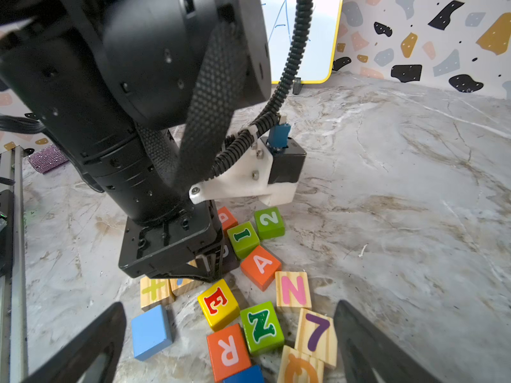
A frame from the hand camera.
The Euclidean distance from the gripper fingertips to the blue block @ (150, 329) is 13.3cm.
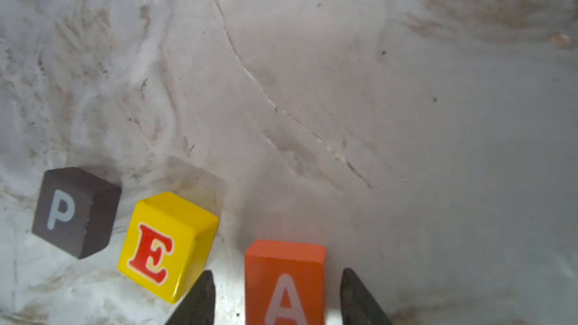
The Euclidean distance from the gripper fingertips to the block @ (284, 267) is 0.7cm.
